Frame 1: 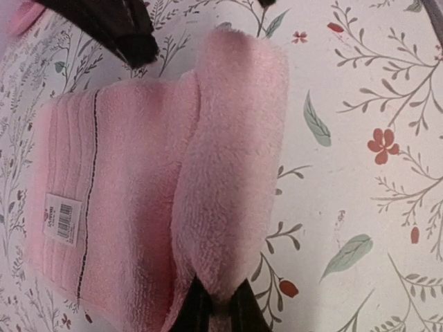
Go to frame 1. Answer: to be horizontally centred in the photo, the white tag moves right.
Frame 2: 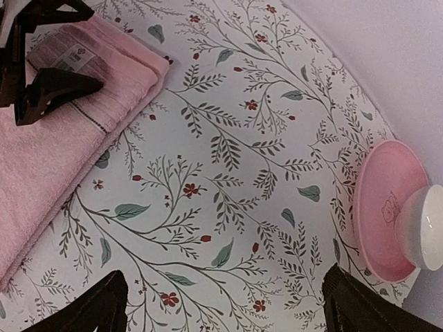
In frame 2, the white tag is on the left.
